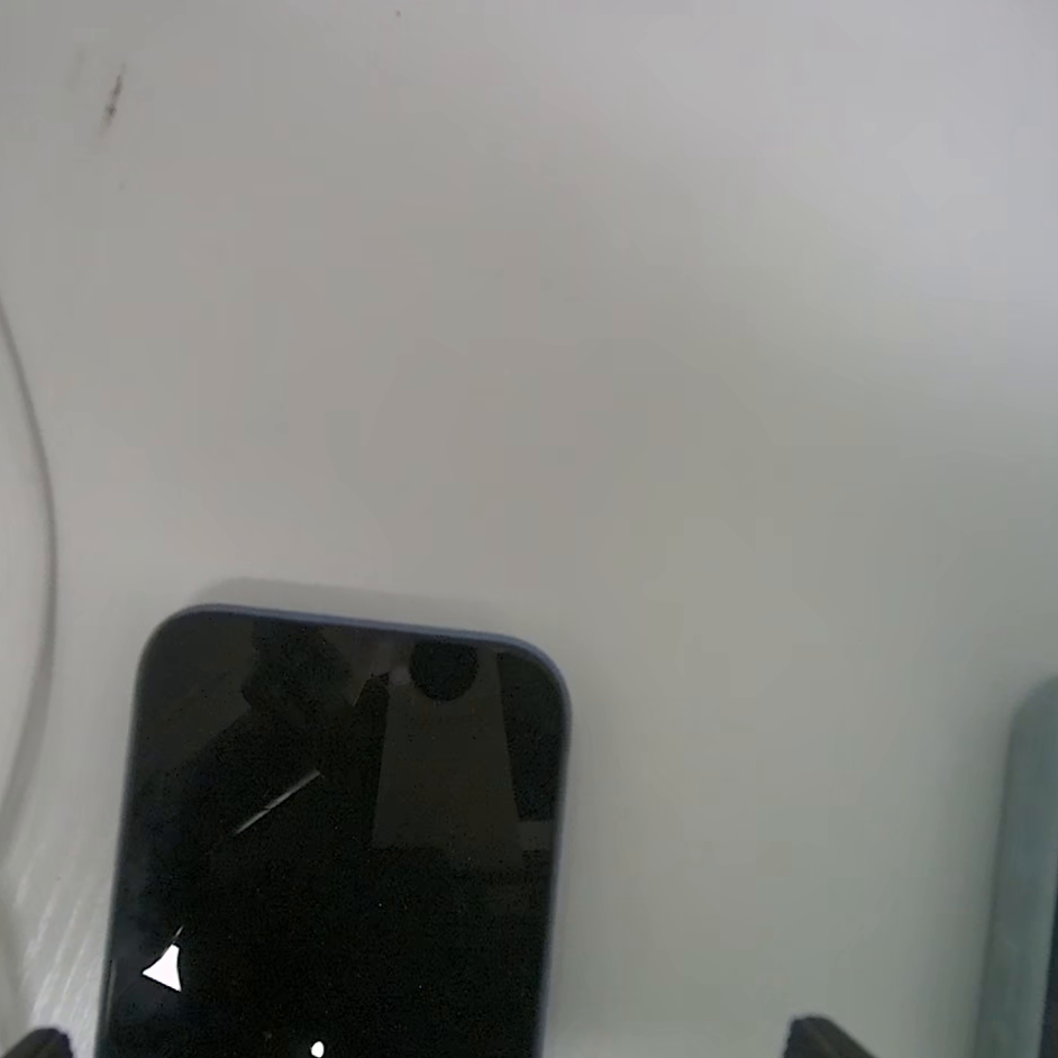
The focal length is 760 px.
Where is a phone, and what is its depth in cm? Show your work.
Pixel: (346, 913)
Endpoints: (105, 960), (543, 1000)
Span in pixels = √((543 - 105)² + (1000 - 960)²) = 440 px
Physical span ≈ 7.2 cm
Depth = focal length × physical span / span in pixels = 760 × 7.2 / 440 = 12.4 cm
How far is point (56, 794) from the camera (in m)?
0.133
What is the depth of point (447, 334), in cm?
13.9
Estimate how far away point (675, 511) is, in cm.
13.6
